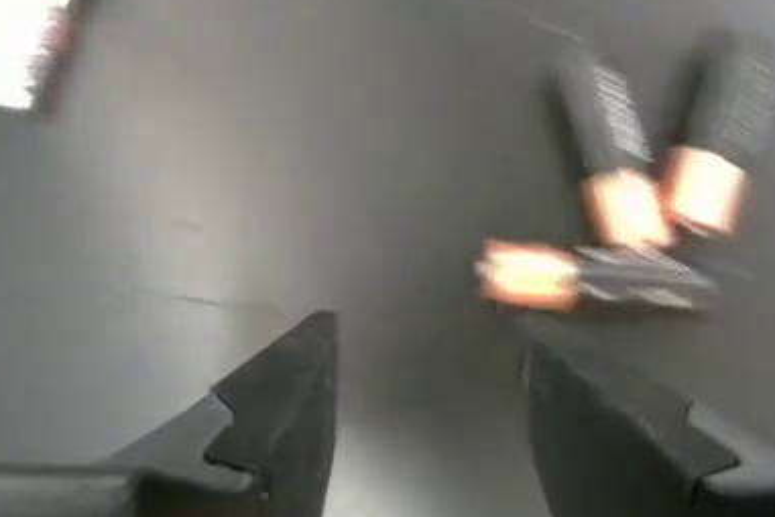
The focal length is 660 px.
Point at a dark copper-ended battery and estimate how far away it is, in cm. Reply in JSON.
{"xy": [735, 102], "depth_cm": 15.9}
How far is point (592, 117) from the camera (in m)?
0.17
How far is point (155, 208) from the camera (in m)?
0.18
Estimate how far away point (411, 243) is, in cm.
17.2
